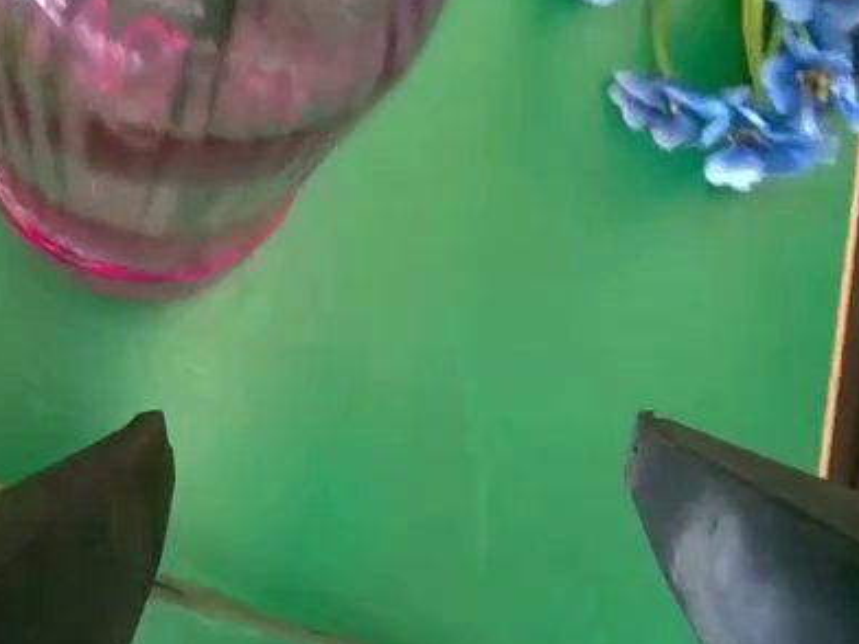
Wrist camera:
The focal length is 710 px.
- Suppose the pink vase is centered in the frame; which way should the camera turn to center the blue flower at (684, 117) instead, right or left?
Options: right | left
- right
- Which one, the pink vase or the blue flower at (684, 117), is not the leftmost of the two?
Options: the blue flower | the pink vase
- the blue flower
- For which would a laser rangefinder at the camera measure a shorter light flight time: the pink vase or the blue flower at (684, 117)?
Options: the blue flower | the pink vase
- the pink vase
